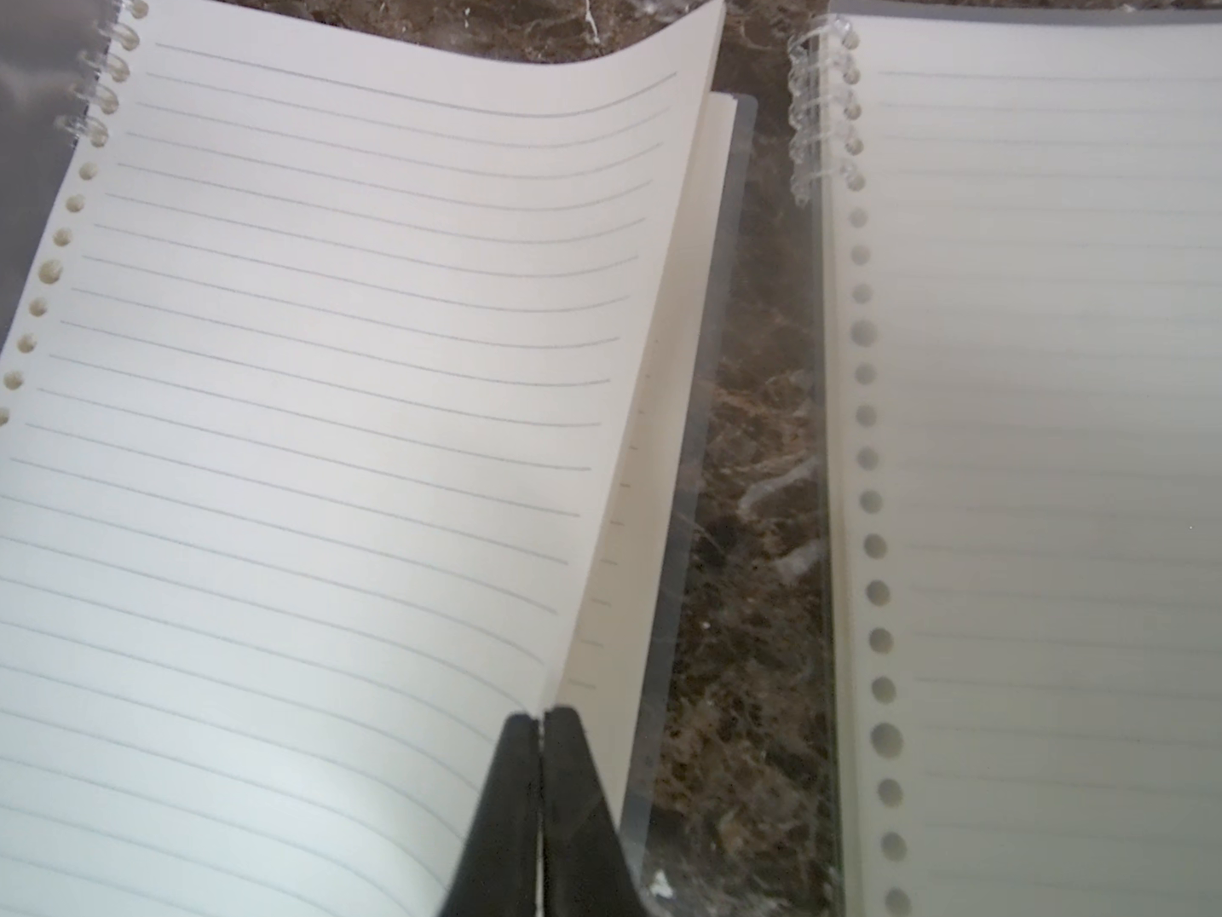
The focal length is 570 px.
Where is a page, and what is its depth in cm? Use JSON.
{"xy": [239, 604], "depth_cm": 13.2}
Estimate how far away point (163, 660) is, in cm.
13.1
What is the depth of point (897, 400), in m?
0.137
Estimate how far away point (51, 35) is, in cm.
17.9
